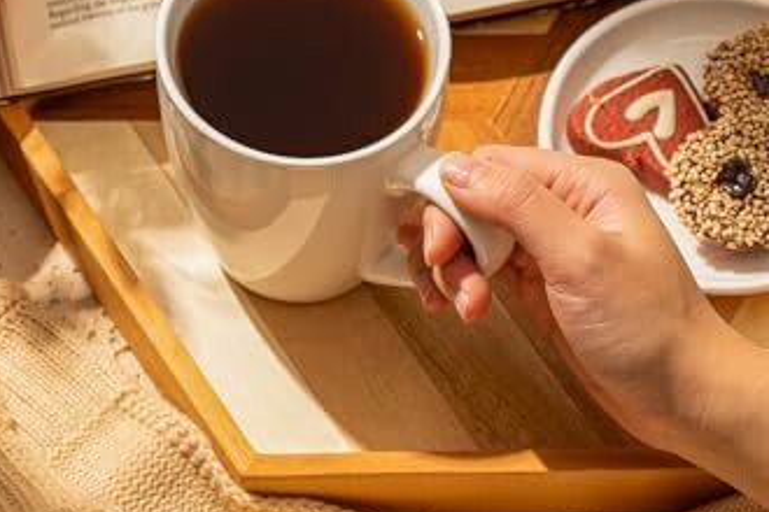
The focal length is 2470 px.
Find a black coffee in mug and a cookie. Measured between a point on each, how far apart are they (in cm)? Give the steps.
Black coffee in mug: at (304, 57), depth ≈ 73.4 cm
Cookie: at (639, 122), depth ≈ 79.0 cm
Difference in the image plane ≈ 10.8 cm
Depth difference = 79.0 − 73.4 = 5.6 cm
Total distance = √(difference in the image plane² + depth difference²) = √(10.8² + 5.6²) = 12.2 cm
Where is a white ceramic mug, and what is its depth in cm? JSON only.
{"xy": [329, 192], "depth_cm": 70.1}
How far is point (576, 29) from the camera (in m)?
0.83
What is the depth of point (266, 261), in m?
0.75
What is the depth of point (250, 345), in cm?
78.1
